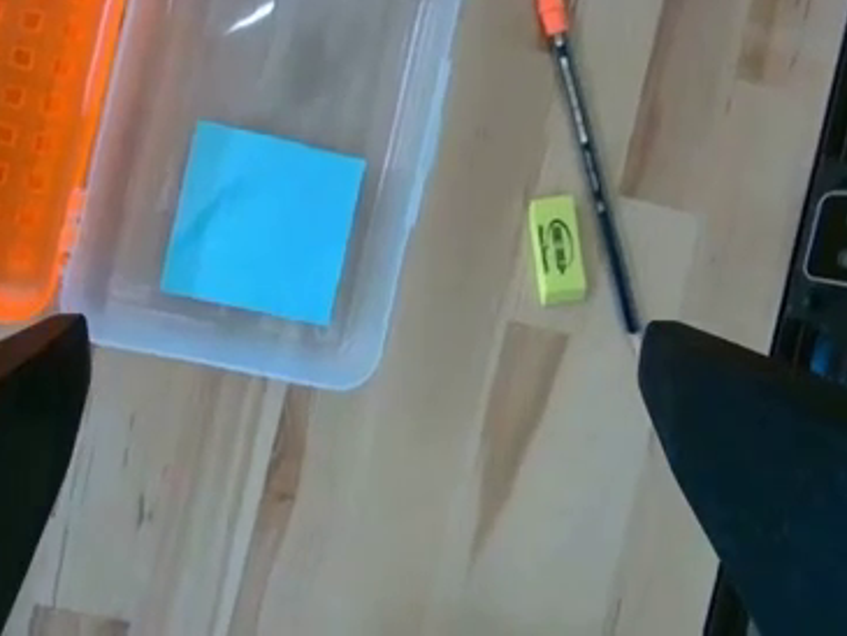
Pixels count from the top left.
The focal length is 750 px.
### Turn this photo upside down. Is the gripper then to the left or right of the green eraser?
right

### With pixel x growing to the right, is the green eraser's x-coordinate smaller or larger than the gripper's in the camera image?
larger

